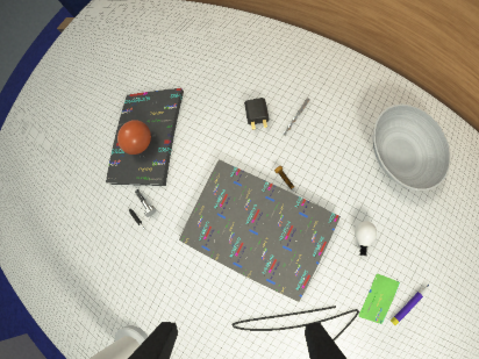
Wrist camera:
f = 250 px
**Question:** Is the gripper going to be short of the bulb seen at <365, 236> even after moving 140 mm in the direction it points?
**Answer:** yes

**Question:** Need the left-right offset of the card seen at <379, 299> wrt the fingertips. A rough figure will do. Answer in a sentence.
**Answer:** The side offset from the fingertips to the card seen at <379, 299> works out to 226 mm right.

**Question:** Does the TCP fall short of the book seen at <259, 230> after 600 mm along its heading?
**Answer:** no

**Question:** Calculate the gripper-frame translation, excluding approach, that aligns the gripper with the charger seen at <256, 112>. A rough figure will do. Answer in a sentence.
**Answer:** Along its own axes, the gripper should go toward the charger seen at <256, 112> by 6 mm right and 149 mm up.

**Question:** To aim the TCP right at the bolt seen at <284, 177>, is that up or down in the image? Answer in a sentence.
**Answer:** In this camera frame, the fingers aim at the bolt seen at <284, 177> once they move up.

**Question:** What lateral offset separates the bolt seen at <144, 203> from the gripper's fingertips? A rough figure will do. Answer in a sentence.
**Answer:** With respect to the gripper tips, the lateral displacement of the bolt seen at <144, 203> is 206 mm left.

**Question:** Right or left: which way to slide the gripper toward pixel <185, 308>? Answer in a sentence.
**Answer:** To reach pixel <185, 308>, the hand has to go left.

